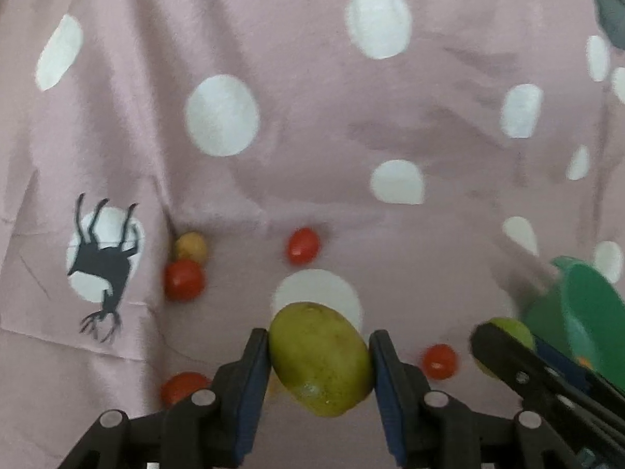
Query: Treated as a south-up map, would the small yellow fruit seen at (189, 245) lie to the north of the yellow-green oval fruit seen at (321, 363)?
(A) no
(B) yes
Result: A
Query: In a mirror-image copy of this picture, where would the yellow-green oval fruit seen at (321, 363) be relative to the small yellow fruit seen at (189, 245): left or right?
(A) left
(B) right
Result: A
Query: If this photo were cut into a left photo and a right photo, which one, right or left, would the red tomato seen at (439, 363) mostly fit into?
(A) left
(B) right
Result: B
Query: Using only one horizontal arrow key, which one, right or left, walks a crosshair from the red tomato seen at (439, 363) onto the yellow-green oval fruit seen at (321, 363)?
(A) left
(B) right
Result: A
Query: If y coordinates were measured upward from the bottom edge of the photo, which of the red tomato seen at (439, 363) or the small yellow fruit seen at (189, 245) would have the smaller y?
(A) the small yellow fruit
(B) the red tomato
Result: B
